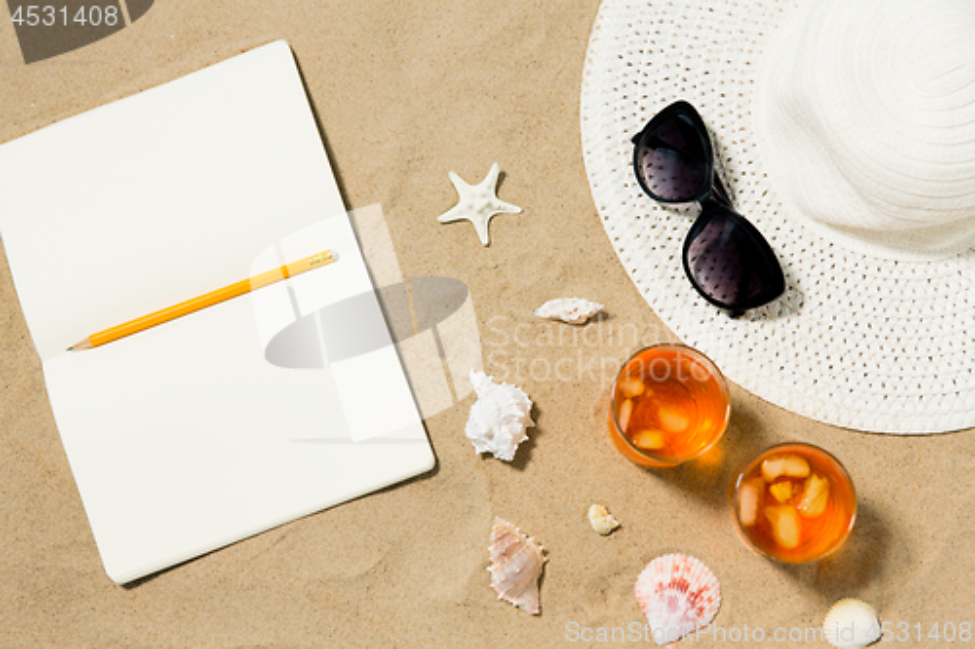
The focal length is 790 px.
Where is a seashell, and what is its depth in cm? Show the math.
Position in the image: (515, 566)
Edges: (504, 521), (533, 614)
Apparent size = sqrt((533 - 504)^2 + (614 - 521)^2) = 97 px
Actual size ≈ 6.4 cm
Depth = focal length * actual size / apparent size = 790 * 6.4 / 97 = 52.1 cm
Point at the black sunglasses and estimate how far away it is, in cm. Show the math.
Position in the image: (716, 227)
Edges: (656, 115), (755, 306)
Apparent size = sqrt((755 - 656)^2 + (306 - 115)^2) = 215 px
Actual size ≈ 13.2 cm
Depth = focal length * actual size / apparent size = 790 * 13.2 / 215 = 48.5 cm
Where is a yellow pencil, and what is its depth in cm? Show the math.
Position in the image: (205, 301)
Edges: (69, 349), (334, 256)
Apparent size = sqrt((334 - 69)^2 + (349 - 256)^2) = 281 px
Actual size ≈ 18.1 cm
Depth = focal length * actual size / apparent size = 790 * 18.1 / 281 = 50.9 cm
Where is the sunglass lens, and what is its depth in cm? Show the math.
Position in the image: (732, 260)
Edges: (697, 221), (765, 303)
Apparent size = sqrt((765 - 697)^2 + (303 - 221)^2) = 107 px
Actual size ≈ 6.5 cm
Depth = focal length * actual size / apparent size = 790 * 6.5 / 107 = 48.0 cm
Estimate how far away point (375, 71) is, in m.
0.531
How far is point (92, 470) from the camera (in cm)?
50.7
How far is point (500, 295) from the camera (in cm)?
52.6
